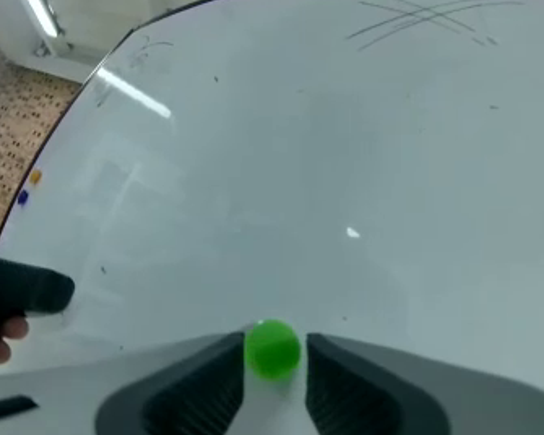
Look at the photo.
the spot at pixel column 489, row 73 vs the spot at pixel column 135, row 138 farther: the spot at pixel column 135, row 138
closer one (the spot at pixel column 260, row 142, the spot at pixel column 299, row 200): the spot at pixel column 299, row 200
distance the spot at pixel column 187, row 296 to the spot at pixel column 93, row 185: 192 mm
the spot at pixel column 187, row 296 distance from lens: 149 mm
viewer distance to the spot at pixel column 93, row 185: 240 mm
